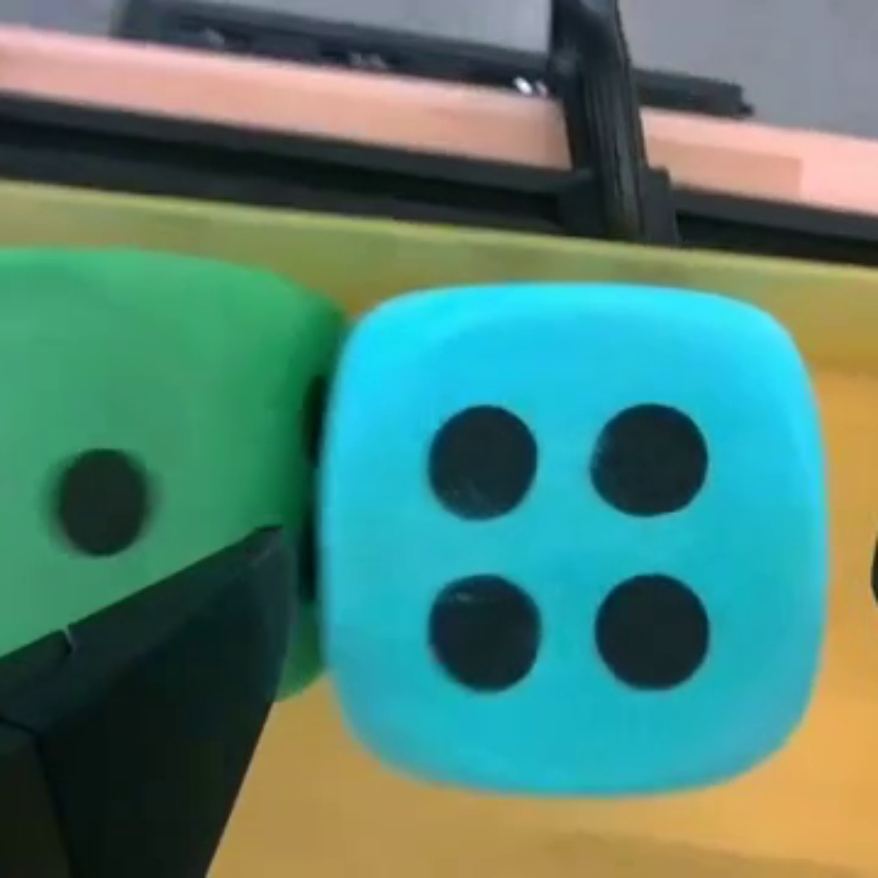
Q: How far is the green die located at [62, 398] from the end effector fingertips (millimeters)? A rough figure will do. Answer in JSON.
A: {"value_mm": 88}
